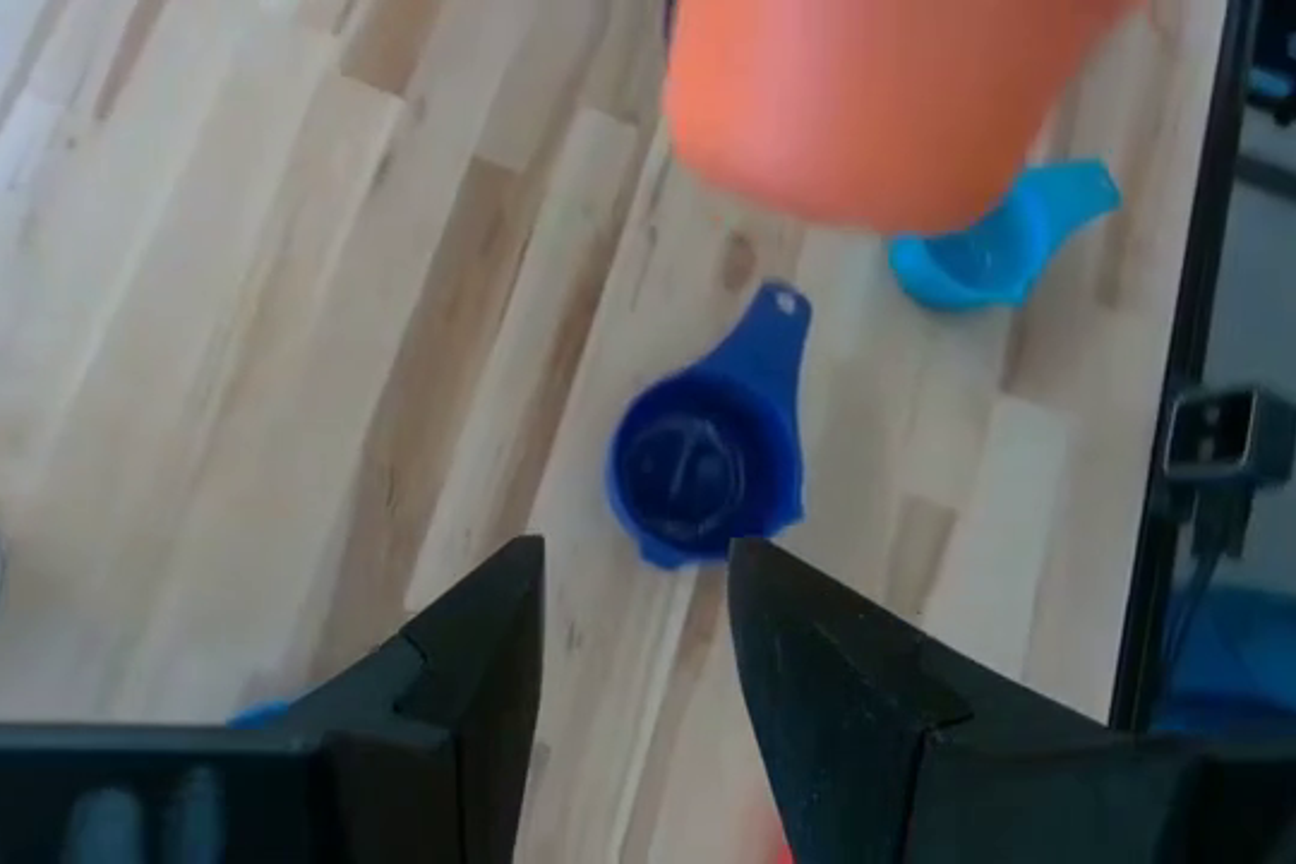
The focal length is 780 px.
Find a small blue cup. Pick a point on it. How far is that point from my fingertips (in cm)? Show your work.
Where the fingertips would meet: at (648, 574), depth ≈ 11.0 cm
Small blue cup: at (973, 267), depth ≈ 41.6 cm
Forward = object depth − fingertip depth = 41.6 − 11.0 = 30.6 cm
Right of the fingertips ≈ 20.3 cm
Down from the fingertips ≈ -11.1 cm
Total distance = √(forward² + right² + down²) = √(30.6² + 20.3² + (-11.1)²) = 38.4 cm
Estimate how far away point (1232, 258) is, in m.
0.462
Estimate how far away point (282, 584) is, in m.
0.364
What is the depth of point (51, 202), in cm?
38.1
